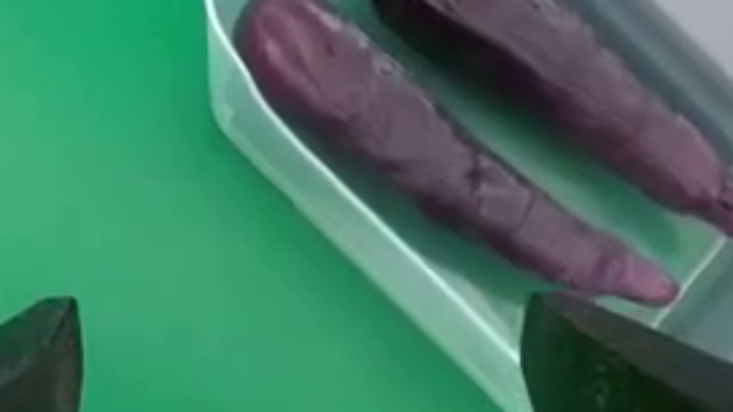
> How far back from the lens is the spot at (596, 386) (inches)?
about 3.7 inches
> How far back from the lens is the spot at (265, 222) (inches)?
about 12.0 inches
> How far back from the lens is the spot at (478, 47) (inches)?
about 12.0 inches
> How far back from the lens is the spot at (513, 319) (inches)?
about 12.4 inches
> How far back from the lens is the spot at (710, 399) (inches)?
about 3.2 inches
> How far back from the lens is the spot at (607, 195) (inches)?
about 13.1 inches
